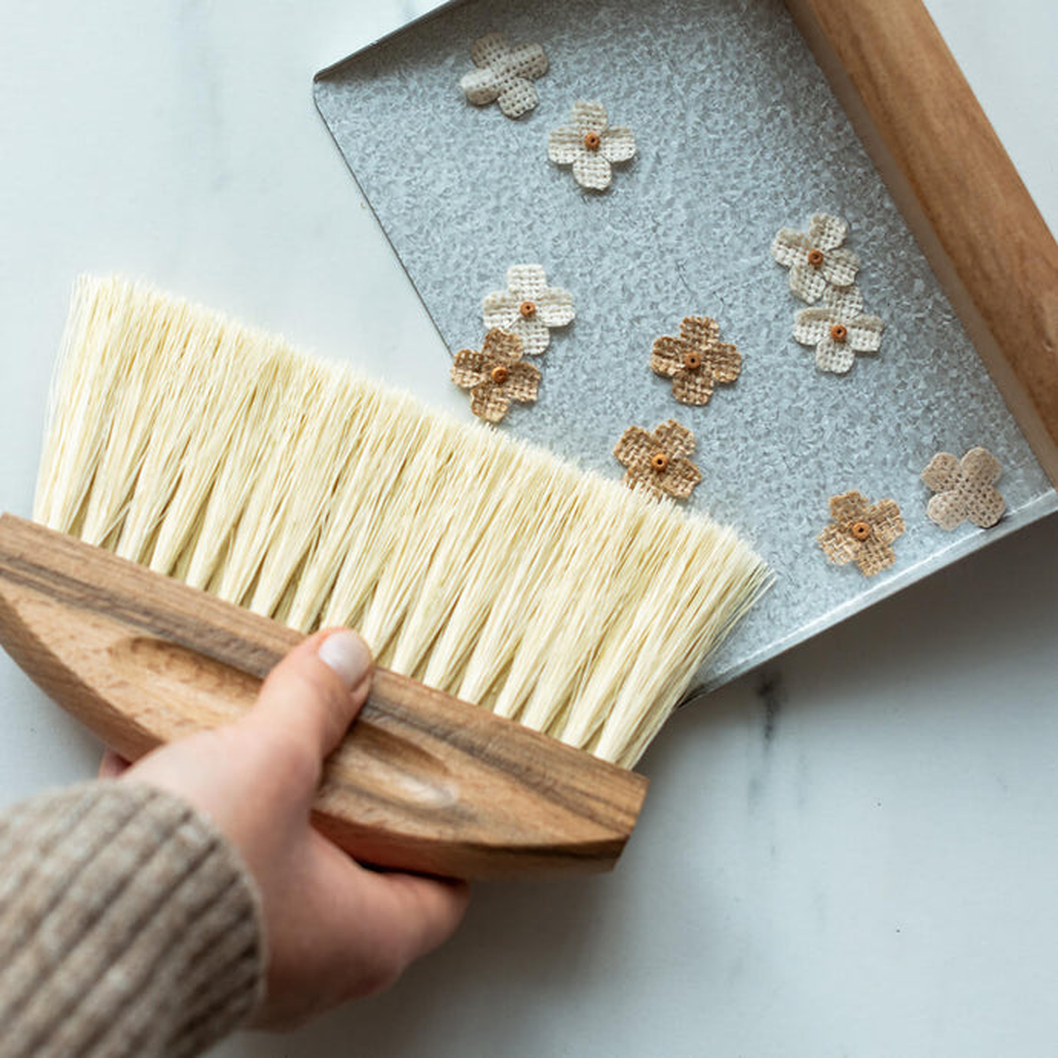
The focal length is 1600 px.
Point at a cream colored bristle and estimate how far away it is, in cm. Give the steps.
Position in the image: (385, 519)
Endpoints: (54, 390), (704, 653)
Apparent size = √((704 − 54)² + (653 − 390)²) = 701 px
Actual size ≈ 18.6 cm
Depth = focal length × actual size ÷ apparent size = 1600 × 18.6 ÷ 701 = 42.5 cm
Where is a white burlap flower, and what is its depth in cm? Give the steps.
Position in the image: (528, 307)
Endpoints: (488, 295), (572, 319)
Apparent size = √((572 − 488)² + (319 − 295)²) = 87 px
Actual size ≈ 2.5 cm
Depth = focal length × actual size ÷ apparent size = 1600 × 2.5 ÷ 87 = 46.0 cm
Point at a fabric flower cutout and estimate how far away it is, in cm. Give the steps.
Position in the image: (496, 376)
Endpoints: (488, 333), (502, 417)
Apparent size = √((502 − 488)² + (417 − 333)²) = 85 px
Actual size ≈ 2.4 cm
Depth = focal length × actual size ÷ apparent size = 1600 × 2.4 ÷ 85 = 45.2 cm
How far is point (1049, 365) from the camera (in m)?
0.394
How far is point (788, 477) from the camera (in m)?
0.449
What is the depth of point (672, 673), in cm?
42.5
